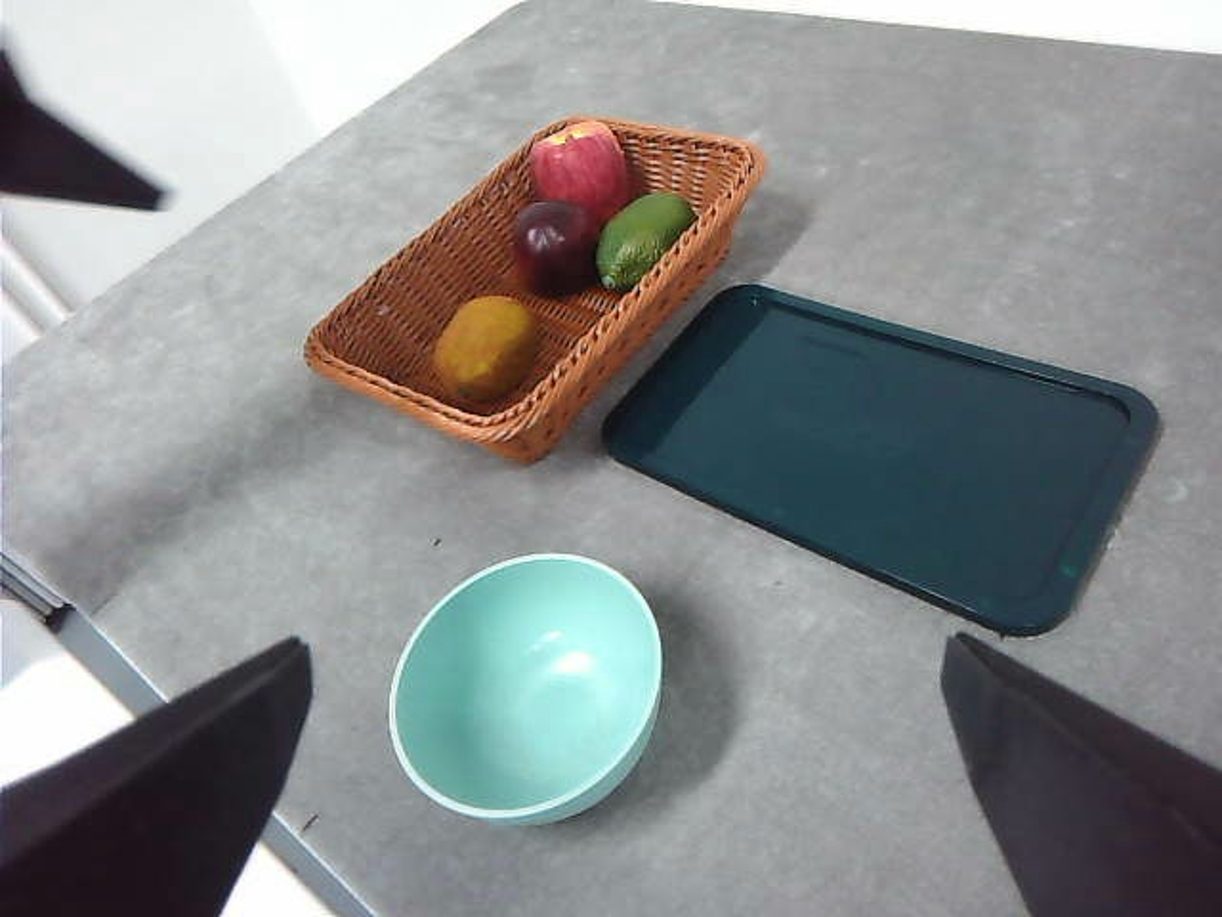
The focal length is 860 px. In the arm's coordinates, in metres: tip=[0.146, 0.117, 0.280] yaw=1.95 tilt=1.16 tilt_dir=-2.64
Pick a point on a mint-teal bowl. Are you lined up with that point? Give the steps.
Mint-teal bowl: pixel (527, 679)
Spot straight below the gripper: below the picture
Offset right in the picture ≈ -0.112 m
Offset up in the picture ≈ 0.149 m
Picture right, in the arm's axes = (cos(yaw), sin(yaw)) = (cos(1.95), sin(1.95)) = (-0.370, 0.929)
Picture up, in the arm's axes = (-sin(yaw), cos(yaw)) = (-0.929, -0.370)
Move = offset right × picture right + offset up × picture up = -0.112 × (-0.370, 0.929) + 0.149 × (-0.929, -0.370) = (-0.097, -0.159) m
Target = tip + move = (0.146, 0.117) + (-0.097, -0.159) = (0.049, -0.042) m
Length of the move = √((-0.097)² + (-0.159)²) = 0.186 m
Lined up (within 0.02 m)? 0.186 ≥ 0.02, so no
